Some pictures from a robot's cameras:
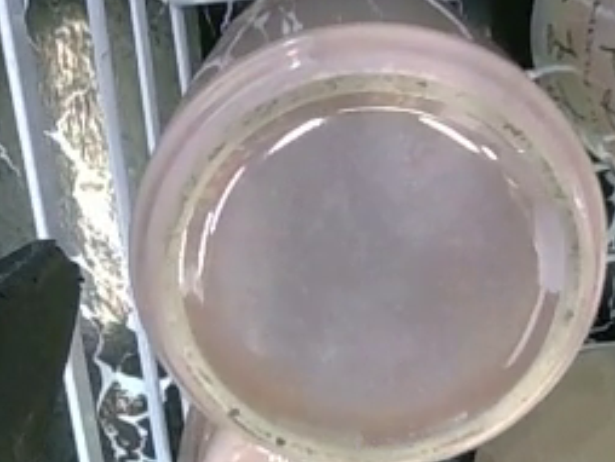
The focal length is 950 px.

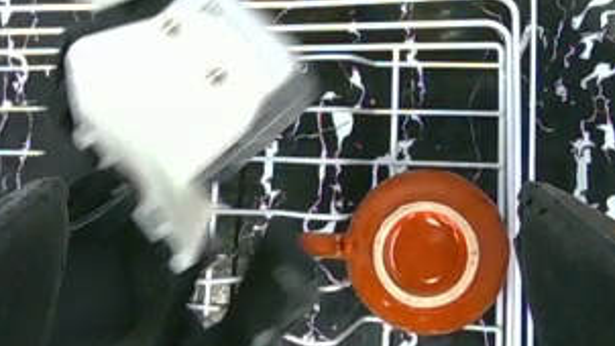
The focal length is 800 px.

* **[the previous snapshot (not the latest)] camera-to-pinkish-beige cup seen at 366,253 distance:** 16.2 cm.
